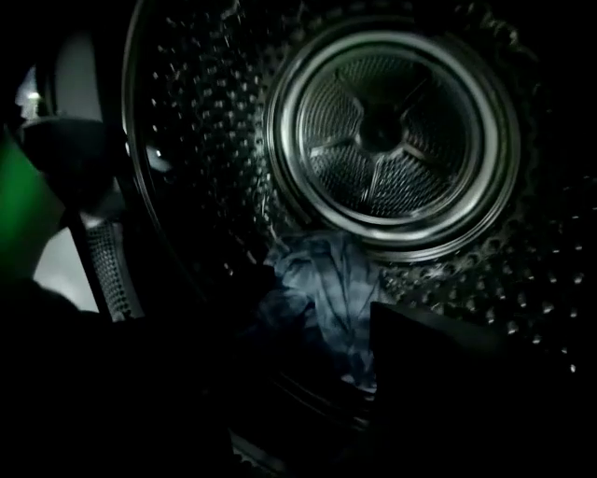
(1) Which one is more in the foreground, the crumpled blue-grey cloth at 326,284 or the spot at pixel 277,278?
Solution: crumpled blue-grey cloth at 326,284
